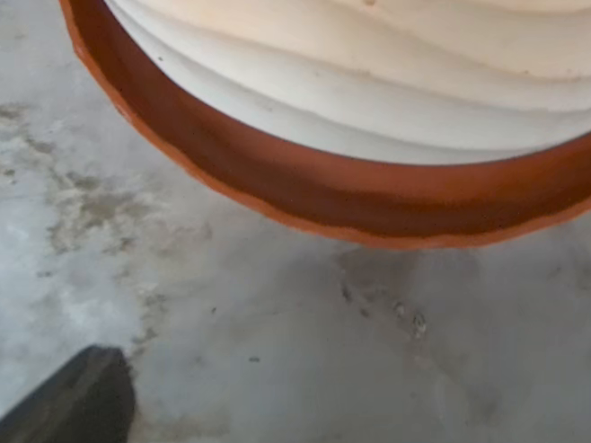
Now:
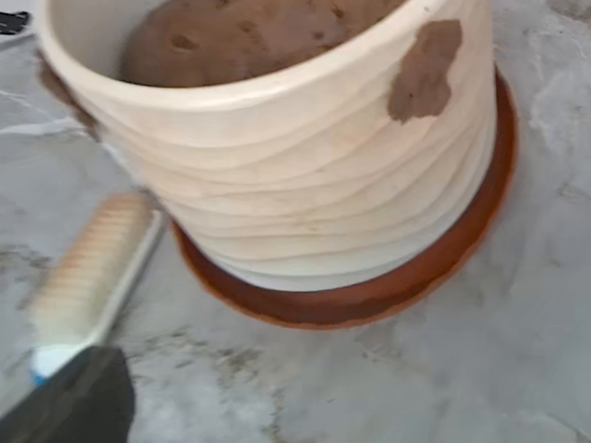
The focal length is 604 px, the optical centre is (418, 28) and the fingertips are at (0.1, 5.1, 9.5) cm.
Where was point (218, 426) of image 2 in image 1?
[18, 320]
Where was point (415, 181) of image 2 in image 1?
out of view
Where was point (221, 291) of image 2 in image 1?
[104, 70]
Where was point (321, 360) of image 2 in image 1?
[261, 272]
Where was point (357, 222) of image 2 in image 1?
[471, 30]
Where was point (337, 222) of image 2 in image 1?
[431, 4]
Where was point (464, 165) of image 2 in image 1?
out of view
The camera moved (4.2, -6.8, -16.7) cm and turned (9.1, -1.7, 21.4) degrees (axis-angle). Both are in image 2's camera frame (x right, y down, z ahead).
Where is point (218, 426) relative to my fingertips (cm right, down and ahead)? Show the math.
Same point in image 1: (18, 320)
Lens distortion: small, but non-square pixels can throw off triangulation
Depth ≈ 29.7 cm
Right of the camera ≈ -9.8 cm
Down from the camera ≈ 18.3 cm
Offset = (right, down, depth) − fingertips = (-9.8, 18.3, 29.7) − (0.1, 5.1, 9.5) = (-9.9, 13.2, 20.2) cm
Between the fingers? no
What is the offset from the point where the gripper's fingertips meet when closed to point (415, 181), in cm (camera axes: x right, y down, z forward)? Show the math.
Same point in image 1: out of view, so can't triangulate
Depth ≈ 27.0 cm
Right of the camera ≈ -0.1 cm
Down from the camera ≈ 6.4 cm
Offset = (right, down, depth) − fingertips = (-0.1, 6.4, 27.0) − (0.1, 5.1, 9.5) = (-0.2, 1.3, 17.5) cm
Between the fingers? no
